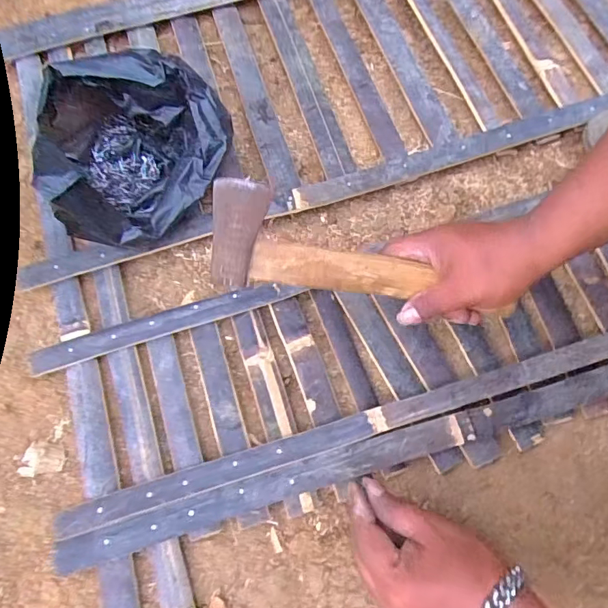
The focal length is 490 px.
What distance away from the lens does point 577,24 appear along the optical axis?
0.610 metres

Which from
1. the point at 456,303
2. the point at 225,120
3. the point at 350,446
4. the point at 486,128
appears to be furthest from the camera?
the point at 486,128

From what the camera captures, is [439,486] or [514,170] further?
[514,170]

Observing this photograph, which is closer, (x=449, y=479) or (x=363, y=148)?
(x=449, y=479)

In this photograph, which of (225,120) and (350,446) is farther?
(225,120)

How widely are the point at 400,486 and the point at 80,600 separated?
0.296 meters

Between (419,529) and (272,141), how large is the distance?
42.4cm

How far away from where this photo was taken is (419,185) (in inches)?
21.57

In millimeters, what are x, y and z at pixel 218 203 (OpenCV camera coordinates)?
(-66, -78, 381)

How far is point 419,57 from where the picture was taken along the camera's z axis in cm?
61.7

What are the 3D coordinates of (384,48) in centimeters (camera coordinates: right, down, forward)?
(10.0, -31.7, 60.6)

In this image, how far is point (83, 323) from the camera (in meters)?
0.497

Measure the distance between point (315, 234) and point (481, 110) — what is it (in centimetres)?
24.2

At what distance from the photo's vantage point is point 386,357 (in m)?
0.482

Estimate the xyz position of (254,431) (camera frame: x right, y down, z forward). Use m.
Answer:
(-0.047, 0.122, 0.466)

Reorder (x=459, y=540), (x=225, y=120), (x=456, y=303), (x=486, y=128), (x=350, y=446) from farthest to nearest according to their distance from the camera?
1. (x=486, y=128)
2. (x=225, y=120)
3. (x=350, y=446)
4. (x=456, y=303)
5. (x=459, y=540)

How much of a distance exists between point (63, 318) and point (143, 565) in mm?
250

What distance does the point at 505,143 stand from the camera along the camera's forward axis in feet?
1.745

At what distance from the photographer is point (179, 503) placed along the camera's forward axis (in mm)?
426

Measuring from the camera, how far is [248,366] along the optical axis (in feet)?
1.564

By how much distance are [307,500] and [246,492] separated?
54 mm

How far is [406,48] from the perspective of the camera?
59.3 cm

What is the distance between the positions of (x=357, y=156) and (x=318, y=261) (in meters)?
0.217
